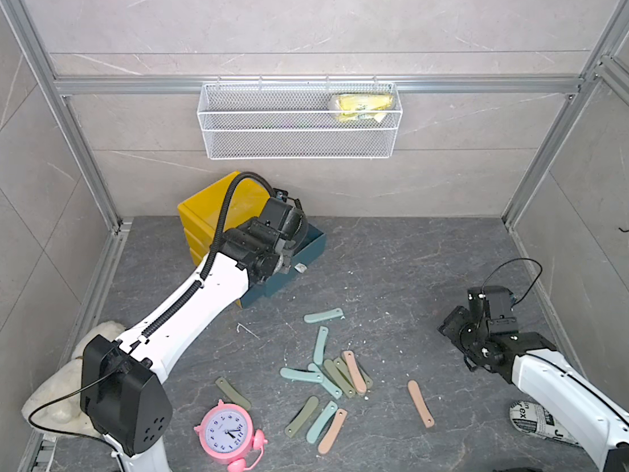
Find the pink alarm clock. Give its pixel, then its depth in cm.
(227, 432), 82.2 cm
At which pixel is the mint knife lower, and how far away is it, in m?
(313, 433), 0.844 m
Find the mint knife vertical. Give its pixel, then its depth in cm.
(319, 348), 96.4 cm
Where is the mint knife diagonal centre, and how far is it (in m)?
(313, 367), 0.933 m
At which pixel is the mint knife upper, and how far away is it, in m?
(315, 317), 1.016 m
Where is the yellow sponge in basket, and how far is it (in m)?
(351, 107), 0.866 m
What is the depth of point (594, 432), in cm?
46.8
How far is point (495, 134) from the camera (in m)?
1.06
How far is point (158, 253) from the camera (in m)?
1.16
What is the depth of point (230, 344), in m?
0.98
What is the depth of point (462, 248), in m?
1.17
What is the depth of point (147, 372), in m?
0.45
